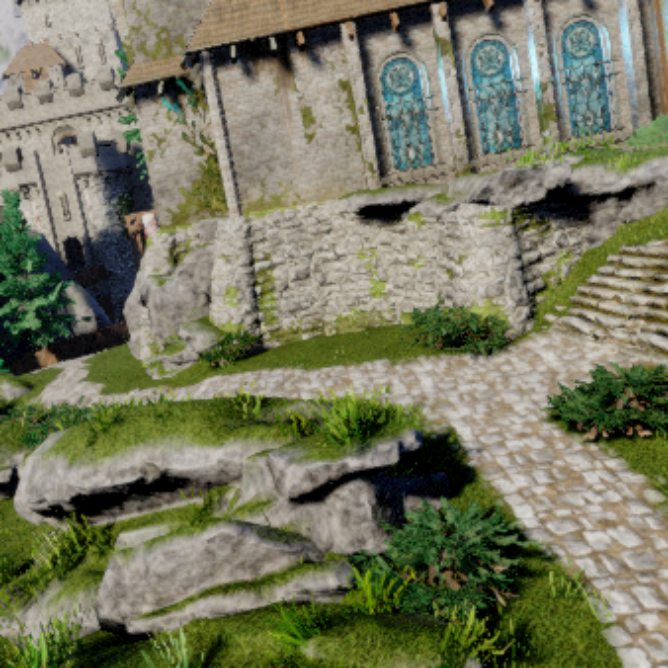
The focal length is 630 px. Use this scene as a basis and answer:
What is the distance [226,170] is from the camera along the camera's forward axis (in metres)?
21.0

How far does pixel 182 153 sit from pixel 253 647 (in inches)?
798

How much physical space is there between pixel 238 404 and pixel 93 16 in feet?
227

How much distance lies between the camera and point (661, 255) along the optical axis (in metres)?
15.9

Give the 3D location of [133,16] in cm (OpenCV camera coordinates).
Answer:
(-773, -1220, 2257)

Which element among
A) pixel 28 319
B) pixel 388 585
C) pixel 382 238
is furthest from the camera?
pixel 28 319

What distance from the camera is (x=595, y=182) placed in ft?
58.1

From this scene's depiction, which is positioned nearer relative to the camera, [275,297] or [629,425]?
[629,425]

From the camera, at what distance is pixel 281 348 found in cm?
2013

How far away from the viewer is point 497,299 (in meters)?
16.9

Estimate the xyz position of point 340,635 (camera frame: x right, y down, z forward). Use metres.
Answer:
(0.01, 3.14, 7.00)

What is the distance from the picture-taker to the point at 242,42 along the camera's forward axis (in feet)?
65.5

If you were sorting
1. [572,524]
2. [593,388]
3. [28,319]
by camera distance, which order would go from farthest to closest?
[28,319]
[593,388]
[572,524]

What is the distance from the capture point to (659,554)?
8.67 metres

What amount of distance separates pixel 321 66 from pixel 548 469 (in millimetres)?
15498

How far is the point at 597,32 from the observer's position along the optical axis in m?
21.7

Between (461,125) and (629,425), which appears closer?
(629,425)

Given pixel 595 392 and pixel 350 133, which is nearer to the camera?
pixel 595 392

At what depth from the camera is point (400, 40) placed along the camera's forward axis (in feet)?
68.8

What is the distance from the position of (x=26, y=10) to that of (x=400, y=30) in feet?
204

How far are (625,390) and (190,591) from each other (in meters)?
8.47

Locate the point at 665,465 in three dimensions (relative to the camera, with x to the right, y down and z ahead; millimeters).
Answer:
(4873, 1920, 10534)

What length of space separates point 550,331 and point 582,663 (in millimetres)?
10172
